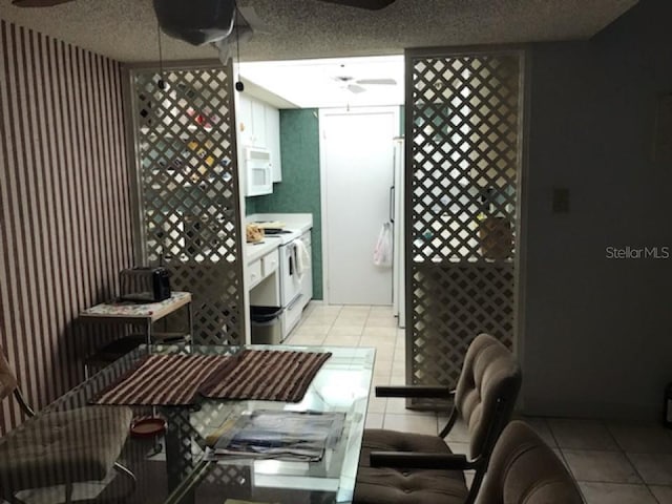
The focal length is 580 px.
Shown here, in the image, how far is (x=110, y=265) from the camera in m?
3.31

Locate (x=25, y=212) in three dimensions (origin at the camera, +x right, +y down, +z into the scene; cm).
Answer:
(-139, -18, 259)

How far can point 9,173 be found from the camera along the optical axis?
250 cm

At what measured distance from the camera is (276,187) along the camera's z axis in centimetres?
611

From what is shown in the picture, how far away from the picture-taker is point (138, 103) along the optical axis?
11.5 feet

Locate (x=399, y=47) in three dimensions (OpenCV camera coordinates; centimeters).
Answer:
(35, -112, 318)

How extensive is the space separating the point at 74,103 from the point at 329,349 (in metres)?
1.84

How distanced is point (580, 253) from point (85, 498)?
272 centimetres

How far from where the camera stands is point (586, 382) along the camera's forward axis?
3.32 metres

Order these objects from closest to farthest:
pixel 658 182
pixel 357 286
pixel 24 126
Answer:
pixel 24 126
pixel 658 182
pixel 357 286

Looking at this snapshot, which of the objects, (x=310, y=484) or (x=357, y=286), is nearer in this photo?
(x=310, y=484)

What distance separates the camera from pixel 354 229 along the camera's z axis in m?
6.07

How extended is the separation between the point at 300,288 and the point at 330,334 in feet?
2.12

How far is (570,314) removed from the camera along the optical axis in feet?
10.8

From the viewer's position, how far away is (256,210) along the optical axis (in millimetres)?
6129

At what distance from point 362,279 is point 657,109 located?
3.55 metres

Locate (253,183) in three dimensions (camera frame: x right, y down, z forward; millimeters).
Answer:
(-706, -589, 4957)

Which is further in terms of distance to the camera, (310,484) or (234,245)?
(234,245)

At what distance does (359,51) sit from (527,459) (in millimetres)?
2533

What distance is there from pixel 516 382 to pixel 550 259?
5.68 feet

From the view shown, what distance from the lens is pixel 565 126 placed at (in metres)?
3.15

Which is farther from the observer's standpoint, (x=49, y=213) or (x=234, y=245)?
(x=234, y=245)

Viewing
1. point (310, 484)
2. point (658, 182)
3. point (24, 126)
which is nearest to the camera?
point (310, 484)
